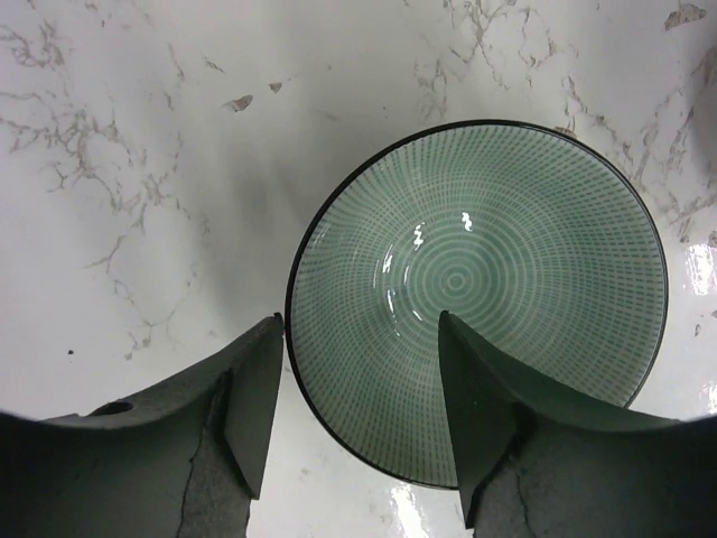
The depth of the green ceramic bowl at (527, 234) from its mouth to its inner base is 47mm.
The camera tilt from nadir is 12°.
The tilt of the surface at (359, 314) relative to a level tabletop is 46°.
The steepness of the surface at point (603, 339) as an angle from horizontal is 69°.
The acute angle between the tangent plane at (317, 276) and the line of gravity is 22°.
